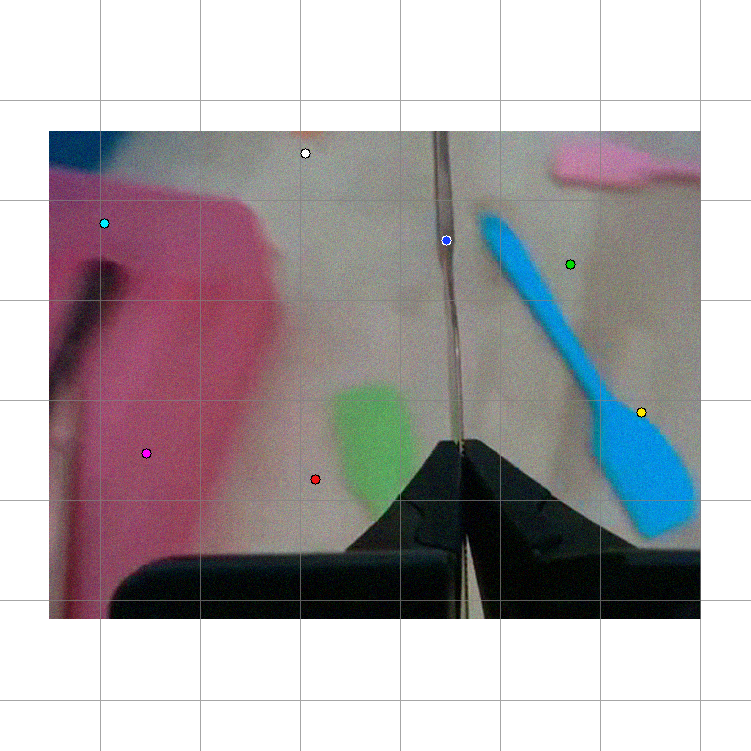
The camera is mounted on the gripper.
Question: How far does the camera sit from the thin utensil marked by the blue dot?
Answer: 11.1 inches

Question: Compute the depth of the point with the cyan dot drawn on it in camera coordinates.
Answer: 11.2 inches

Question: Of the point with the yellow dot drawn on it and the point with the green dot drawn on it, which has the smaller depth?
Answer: The point with the yellow dot drawn on it

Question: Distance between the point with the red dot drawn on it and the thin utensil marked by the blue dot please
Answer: 6.6 inches

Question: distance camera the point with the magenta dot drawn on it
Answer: 9.7 inches

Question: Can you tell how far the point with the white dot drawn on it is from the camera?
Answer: 12.5 inches

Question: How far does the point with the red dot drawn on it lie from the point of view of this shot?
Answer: 9.2 inches

